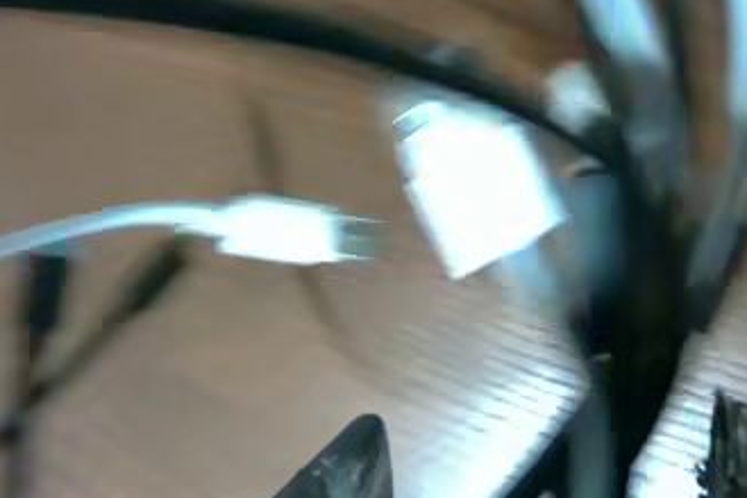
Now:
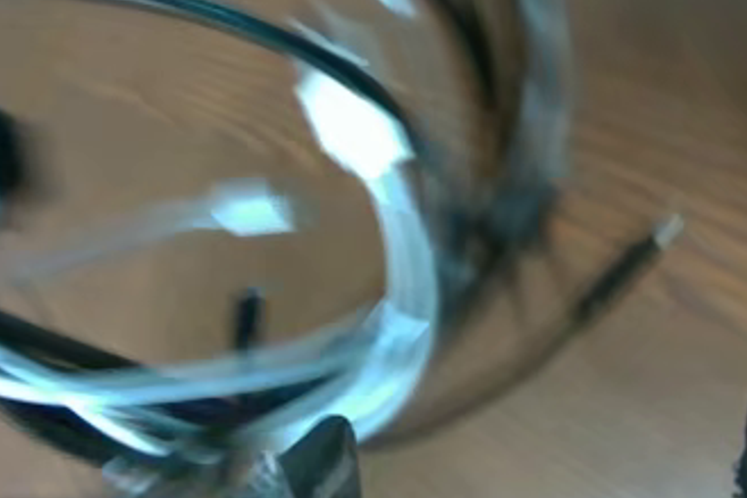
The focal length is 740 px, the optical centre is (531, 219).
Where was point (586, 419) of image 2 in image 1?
[365, 280]
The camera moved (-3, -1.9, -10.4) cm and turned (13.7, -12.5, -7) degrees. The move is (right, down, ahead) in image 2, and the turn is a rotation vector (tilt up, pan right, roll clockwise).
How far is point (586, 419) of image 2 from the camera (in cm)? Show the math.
Same point in image 1: (365, 280)
Lens distortion: small
Without the rotation = (365, 280) rotated by (-13.7, 12.5, 7) degrees = (508, 450)
Disparity in x = 508 - 586 = -78 px
Pixels from centre = 508 - 531 = -23 px
Depth = (focal length * move right - pixels from centre * move ahead) / disparity = (740 * (-3) - (-23) * (-10.4)) / (-78) = (-2220 - 239.2) / (-78) = -2459.2 / (-78) = 31.5 cm
